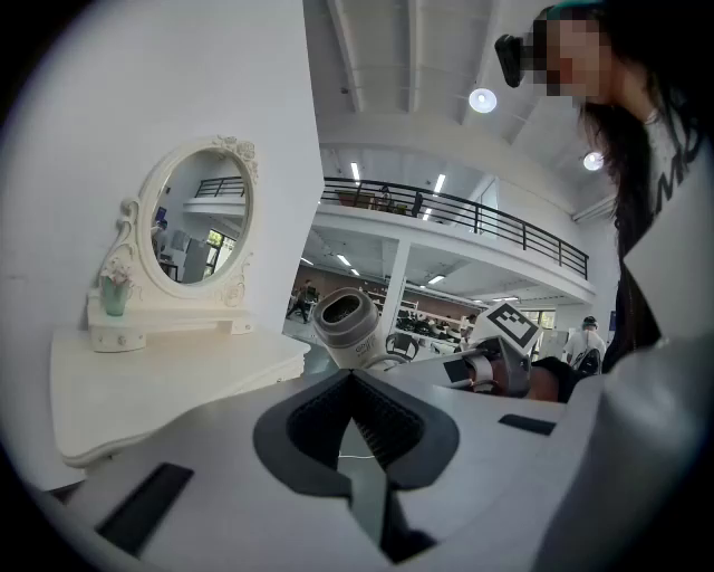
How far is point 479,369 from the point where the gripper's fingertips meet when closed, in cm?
10.7

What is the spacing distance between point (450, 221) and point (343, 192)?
8.226ft

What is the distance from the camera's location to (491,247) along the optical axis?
2.657 meters

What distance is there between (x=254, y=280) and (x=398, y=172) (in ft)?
16.394

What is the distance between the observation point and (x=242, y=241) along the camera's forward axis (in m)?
0.734

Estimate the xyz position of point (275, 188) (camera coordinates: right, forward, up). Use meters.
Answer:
(-0.444, 0.820, 0.548)

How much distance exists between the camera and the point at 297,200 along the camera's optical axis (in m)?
1.091

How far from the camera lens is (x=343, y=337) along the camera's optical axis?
15.4 cm

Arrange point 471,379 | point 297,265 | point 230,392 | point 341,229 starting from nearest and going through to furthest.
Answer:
point 471,379 < point 230,392 < point 297,265 < point 341,229

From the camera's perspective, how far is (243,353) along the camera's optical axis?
0.548 meters

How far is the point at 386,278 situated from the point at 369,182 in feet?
10.611

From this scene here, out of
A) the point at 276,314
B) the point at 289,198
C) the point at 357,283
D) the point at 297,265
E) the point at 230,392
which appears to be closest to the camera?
the point at 230,392

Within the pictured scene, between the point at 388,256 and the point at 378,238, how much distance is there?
3.208ft

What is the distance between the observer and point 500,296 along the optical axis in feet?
14.284

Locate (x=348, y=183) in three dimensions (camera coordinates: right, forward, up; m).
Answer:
(-0.127, 3.610, 2.397)

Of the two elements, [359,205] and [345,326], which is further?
[359,205]

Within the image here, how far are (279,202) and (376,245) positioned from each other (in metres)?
3.093

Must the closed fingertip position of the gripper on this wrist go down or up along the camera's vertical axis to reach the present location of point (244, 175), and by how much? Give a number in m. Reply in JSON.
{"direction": "up", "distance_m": 0.563}

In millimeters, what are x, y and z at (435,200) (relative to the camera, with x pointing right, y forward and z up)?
(1885, 3431, 1967)

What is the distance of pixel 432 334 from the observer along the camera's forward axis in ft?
9.341

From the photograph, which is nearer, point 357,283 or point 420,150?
point 420,150

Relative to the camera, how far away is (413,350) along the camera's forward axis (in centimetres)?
258.0

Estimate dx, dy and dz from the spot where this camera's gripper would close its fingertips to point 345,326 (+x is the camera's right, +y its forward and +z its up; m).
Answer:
(-0.016, 0.045, 0.015)

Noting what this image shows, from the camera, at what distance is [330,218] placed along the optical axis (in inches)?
128.41

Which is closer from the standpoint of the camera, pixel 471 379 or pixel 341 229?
pixel 471 379

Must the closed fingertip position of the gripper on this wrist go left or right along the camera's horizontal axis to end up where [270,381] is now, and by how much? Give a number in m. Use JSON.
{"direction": "left", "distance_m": 0.313}

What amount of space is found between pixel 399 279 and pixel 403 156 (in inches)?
135.28
